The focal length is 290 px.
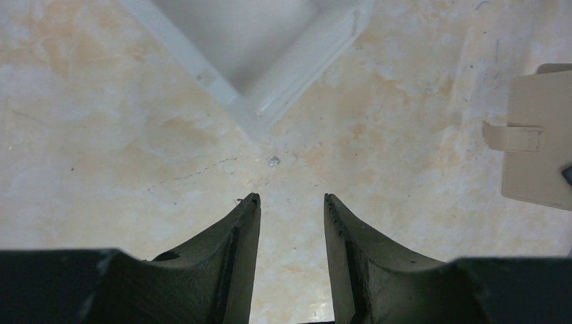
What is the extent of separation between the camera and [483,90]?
32.0 cm

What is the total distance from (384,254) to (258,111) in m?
0.128

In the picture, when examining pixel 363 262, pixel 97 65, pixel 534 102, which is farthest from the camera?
pixel 534 102

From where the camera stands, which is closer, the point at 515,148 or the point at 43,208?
the point at 43,208

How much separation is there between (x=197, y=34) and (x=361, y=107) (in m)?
0.149

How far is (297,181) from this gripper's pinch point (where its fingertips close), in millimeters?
109

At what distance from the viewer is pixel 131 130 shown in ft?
0.644

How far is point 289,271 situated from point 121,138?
0.613 ft

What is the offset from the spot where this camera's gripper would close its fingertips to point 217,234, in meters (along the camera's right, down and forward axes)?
(-0.023, 0.003, -0.060)

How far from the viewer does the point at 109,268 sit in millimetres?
32

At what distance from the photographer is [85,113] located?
184 millimetres

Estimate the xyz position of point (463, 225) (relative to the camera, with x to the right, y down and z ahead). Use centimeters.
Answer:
(22.3, 8.2, 37.2)

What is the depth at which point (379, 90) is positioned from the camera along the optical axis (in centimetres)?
26.6

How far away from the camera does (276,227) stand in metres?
0.262

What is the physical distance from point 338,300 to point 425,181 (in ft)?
0.853

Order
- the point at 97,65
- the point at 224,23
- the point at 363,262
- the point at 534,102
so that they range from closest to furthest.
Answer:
the point at 363,262, the point at 97,65, the point at 224,23, the point at 534,102

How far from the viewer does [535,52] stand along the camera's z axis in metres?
0.338

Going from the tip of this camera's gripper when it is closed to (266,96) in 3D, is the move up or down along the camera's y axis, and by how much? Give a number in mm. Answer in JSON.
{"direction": "up", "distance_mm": 60}

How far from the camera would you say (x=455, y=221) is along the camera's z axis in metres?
0.363

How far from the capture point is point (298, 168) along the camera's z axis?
10.05 inches

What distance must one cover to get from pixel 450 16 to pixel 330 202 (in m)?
0.256

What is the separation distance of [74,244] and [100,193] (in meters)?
0.043

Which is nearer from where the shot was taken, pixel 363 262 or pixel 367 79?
pixel 363 262

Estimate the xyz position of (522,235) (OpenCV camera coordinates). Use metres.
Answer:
(0.351, 0.111, 0.437)

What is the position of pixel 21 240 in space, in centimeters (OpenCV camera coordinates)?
(-17.6, 5.1, 18.9)

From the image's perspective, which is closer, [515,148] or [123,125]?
[123,125]

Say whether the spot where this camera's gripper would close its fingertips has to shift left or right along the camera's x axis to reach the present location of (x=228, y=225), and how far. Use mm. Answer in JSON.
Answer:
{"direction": "left", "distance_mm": 21}
